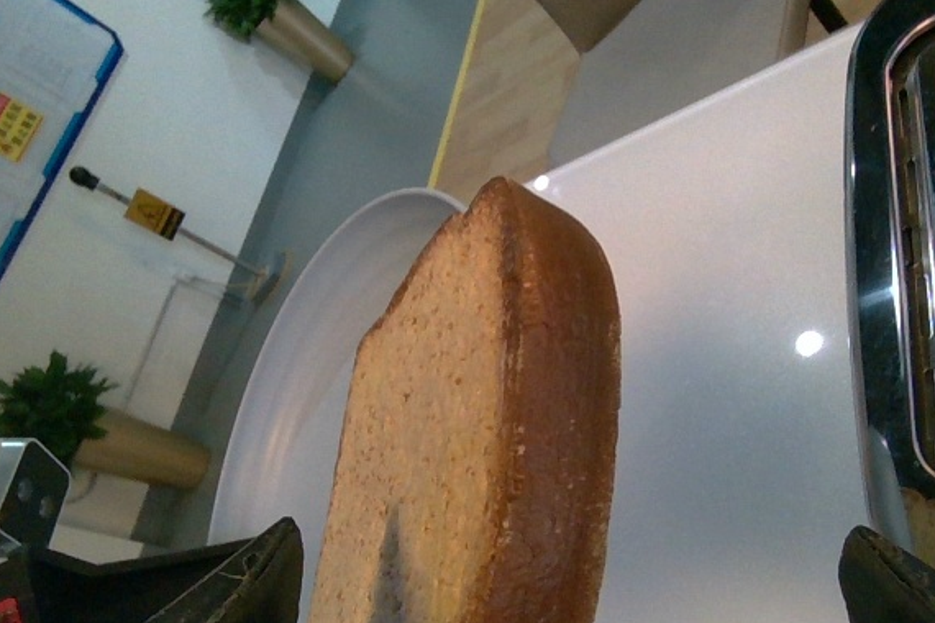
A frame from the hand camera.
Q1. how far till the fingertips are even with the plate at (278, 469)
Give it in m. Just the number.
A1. 0.156

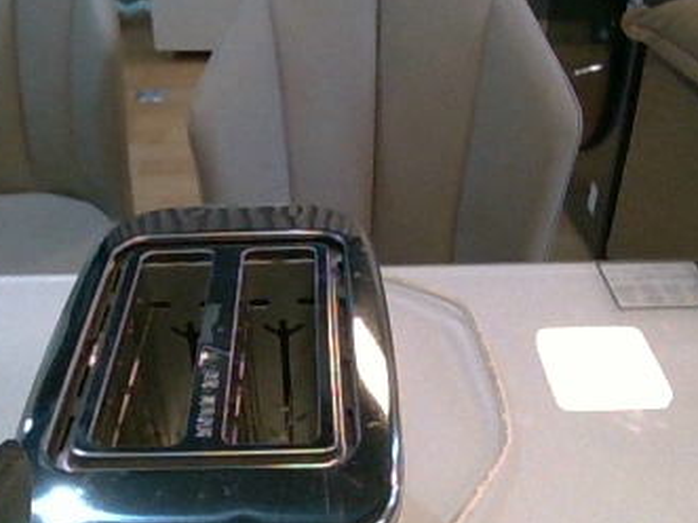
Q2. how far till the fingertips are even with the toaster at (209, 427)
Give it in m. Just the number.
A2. 0.181

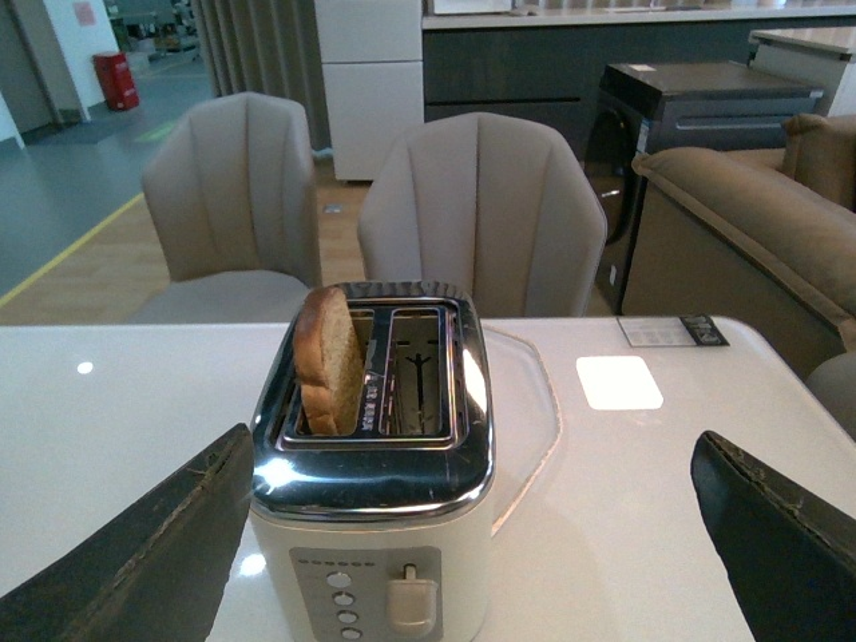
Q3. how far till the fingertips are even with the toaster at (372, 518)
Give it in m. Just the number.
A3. 0.112

